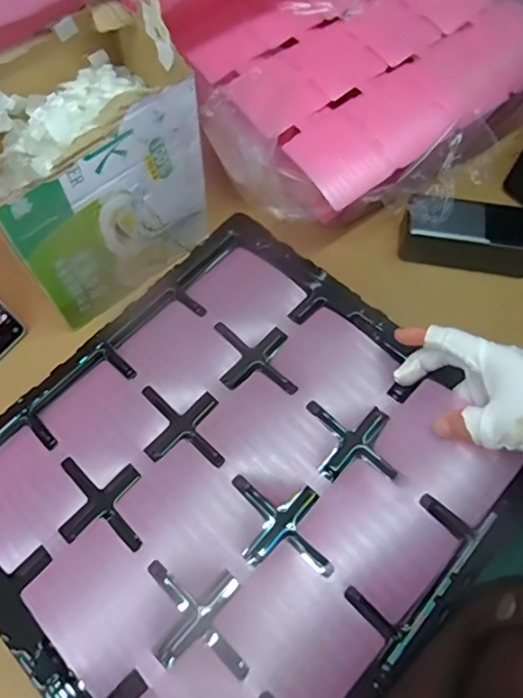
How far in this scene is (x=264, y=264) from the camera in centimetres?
51.9

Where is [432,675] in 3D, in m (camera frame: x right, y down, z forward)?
(0.100, 0.191, 0.355)

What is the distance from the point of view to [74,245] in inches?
18.70

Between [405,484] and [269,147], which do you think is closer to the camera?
[405,484]

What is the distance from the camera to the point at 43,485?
431 mm

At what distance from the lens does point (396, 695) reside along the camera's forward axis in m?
0.370

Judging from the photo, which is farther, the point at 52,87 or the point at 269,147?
the point at 269,147

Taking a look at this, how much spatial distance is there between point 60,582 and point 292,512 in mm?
170

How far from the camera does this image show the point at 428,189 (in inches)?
22.37

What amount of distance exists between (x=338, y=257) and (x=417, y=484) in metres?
0.285

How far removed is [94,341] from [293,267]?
0.634 feet

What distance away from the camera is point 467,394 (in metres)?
0.436

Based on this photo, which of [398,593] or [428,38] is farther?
[428,38]

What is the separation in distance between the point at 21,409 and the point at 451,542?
342 mm

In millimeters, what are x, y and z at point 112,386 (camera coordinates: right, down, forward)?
(-126, 31, 466)

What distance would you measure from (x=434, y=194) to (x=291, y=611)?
0.408m

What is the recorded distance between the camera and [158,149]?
18.03 inches

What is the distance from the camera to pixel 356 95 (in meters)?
0.583

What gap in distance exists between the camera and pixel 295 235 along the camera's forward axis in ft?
2.038

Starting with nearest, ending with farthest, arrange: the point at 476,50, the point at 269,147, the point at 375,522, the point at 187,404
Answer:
the point at 375,522 → the point at 187,404 → the point at 269,147 → the point at 476,50

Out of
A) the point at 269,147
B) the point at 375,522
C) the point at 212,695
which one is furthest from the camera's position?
the point at 269,147

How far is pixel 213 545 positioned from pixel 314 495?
0.081 meters

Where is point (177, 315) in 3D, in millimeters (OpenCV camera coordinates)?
(-76, -30, 498)
